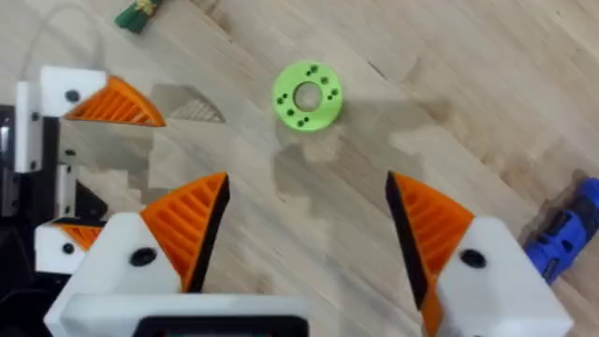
Prompt: How wide must the gripper open to fit around the disc located at (307, 95)? Report lengths in cm. Roughly is fine.
Response: Approximately 9 cm.

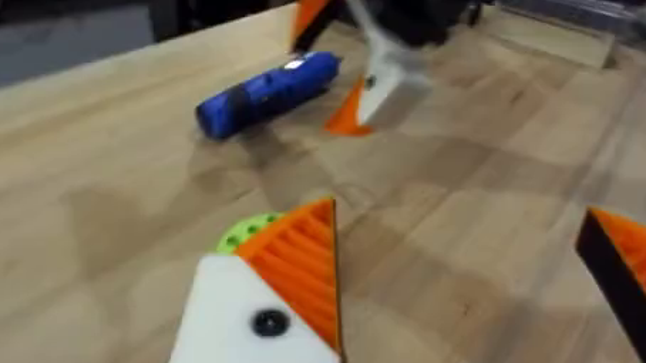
Prompt: How wide must the gripper open to fit around the screwdriver located at (266, 91)? Report lengths in cm. Roughly is fine.
Response: Approximately 5 cm.

